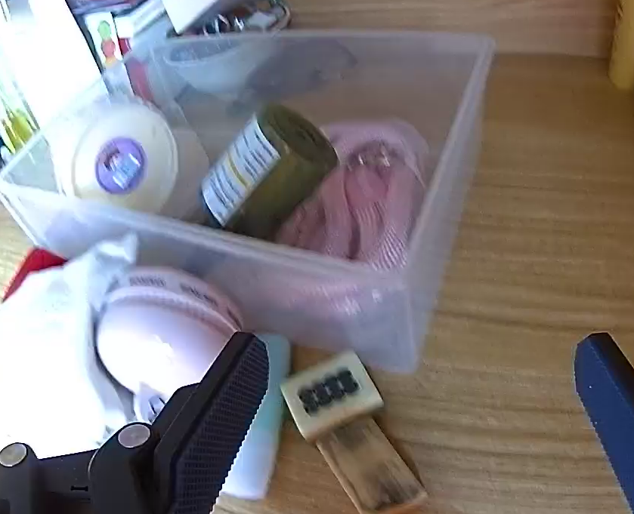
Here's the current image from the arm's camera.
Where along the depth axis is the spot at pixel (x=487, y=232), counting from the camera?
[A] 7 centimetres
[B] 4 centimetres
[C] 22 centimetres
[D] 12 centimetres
[C] 22 centimetres

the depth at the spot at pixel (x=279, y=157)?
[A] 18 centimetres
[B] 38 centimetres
[A] 18 centimetres

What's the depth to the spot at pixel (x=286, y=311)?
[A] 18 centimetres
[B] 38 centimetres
[A] 18 centimetres

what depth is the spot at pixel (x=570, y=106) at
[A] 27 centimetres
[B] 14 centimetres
[A] 27 centimetres

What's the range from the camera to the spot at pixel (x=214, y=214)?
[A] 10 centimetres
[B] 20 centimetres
[B] 20 centimetres

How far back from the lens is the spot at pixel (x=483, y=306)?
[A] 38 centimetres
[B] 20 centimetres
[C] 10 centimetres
[B] 20 centimetres

